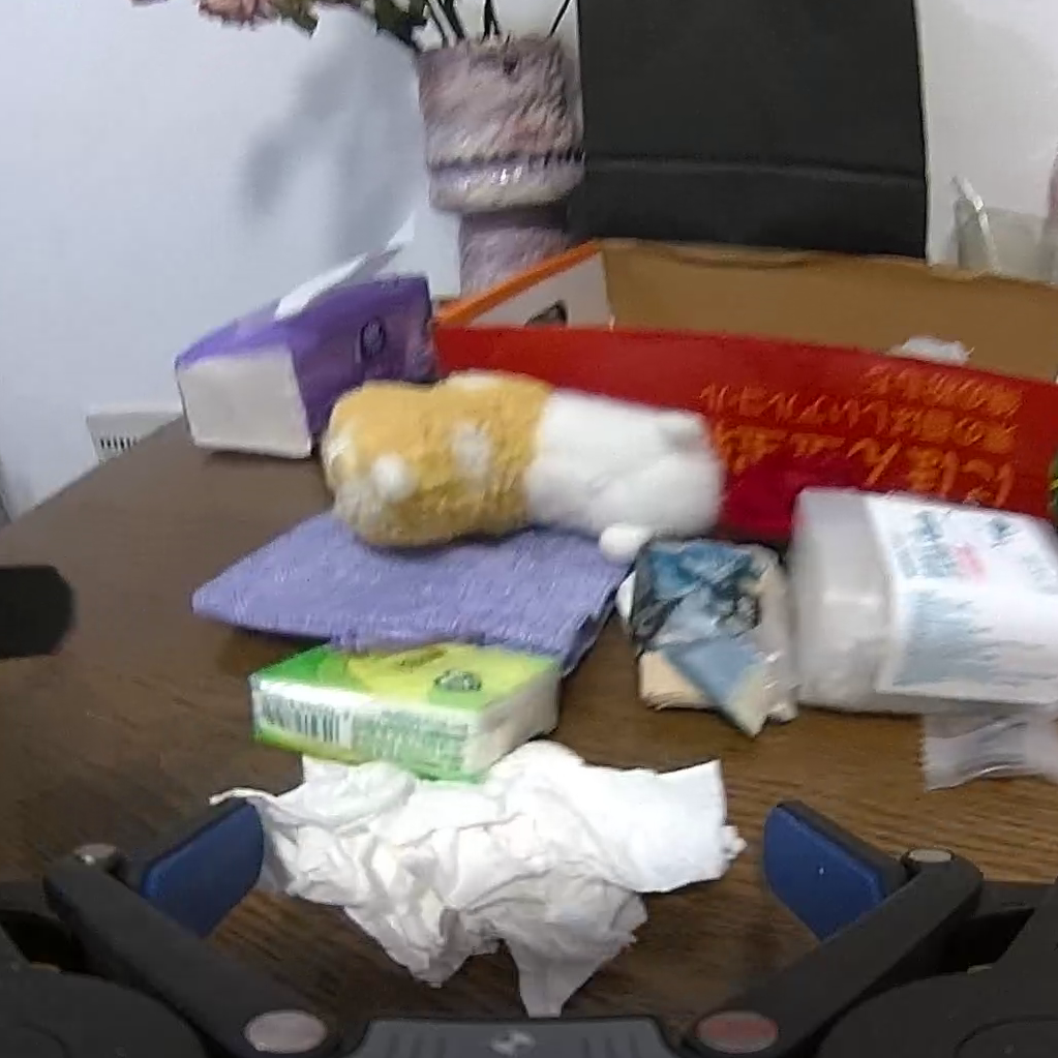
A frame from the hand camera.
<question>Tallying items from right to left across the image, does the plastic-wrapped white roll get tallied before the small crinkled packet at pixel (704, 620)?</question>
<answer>yes</answer>
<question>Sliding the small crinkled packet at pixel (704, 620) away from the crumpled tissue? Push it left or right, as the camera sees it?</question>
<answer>right</answer>
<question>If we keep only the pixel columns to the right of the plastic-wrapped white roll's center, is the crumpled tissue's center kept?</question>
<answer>no</answer>
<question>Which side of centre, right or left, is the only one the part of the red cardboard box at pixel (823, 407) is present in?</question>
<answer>right</answer>
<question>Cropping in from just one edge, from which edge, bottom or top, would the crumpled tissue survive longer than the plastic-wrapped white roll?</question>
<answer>top</answer>
